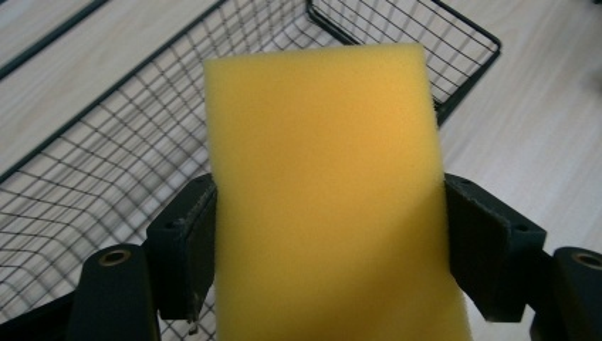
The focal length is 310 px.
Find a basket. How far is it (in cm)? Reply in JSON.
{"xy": [87, 191], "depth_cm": 22.6}
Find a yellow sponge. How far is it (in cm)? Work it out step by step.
Position in the image: (332, 273)
Edge pixels: (219, 202), (443, 191)
Size in the image = √((443 − 219)² + (202 − 191)²) = 224 px
Actual size ≈ 6.2 cm
Depth = focal length × actual size ÷ size in the image = 310 × 6.2 ÷ 224 = 8.6 cm
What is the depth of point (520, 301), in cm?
6.7
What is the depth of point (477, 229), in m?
0.07
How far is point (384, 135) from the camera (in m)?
0.08
